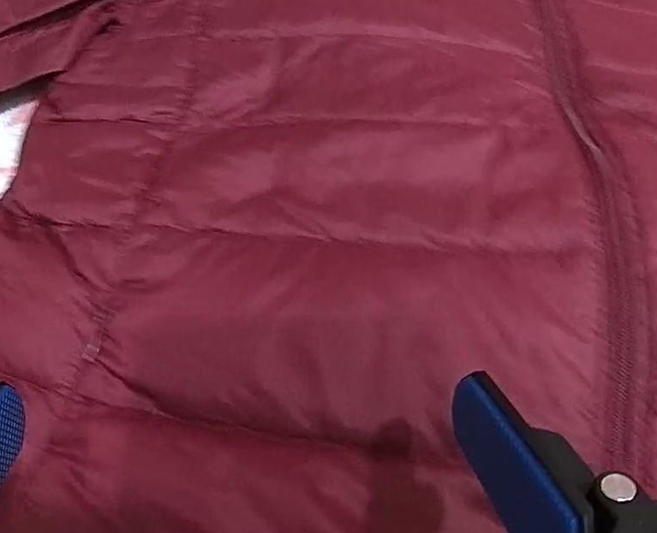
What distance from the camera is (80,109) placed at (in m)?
0.22

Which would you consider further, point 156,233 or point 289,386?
point 156,233

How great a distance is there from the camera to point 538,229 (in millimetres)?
165

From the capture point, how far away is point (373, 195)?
0.18 meters

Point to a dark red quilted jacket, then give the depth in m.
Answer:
(364, 201), 0.179 m

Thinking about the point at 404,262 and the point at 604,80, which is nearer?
the point at 404,262

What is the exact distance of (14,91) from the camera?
24.7cm

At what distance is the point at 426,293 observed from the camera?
159 millimetres

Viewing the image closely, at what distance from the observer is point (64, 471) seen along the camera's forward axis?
13.5cm

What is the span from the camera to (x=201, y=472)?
0.439ft

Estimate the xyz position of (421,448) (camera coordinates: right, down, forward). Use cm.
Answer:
(2.7, 4.9, 13.6)

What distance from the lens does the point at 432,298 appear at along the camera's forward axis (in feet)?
0.52

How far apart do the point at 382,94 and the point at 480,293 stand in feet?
0.31

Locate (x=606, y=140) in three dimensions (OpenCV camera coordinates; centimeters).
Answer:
(11.4, -4.7, 18.8)

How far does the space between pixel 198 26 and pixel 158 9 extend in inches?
1.30

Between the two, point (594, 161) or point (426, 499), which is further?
point (594, 161)

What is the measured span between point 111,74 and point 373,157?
140 millimetres

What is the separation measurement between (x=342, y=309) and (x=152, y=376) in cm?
6.1
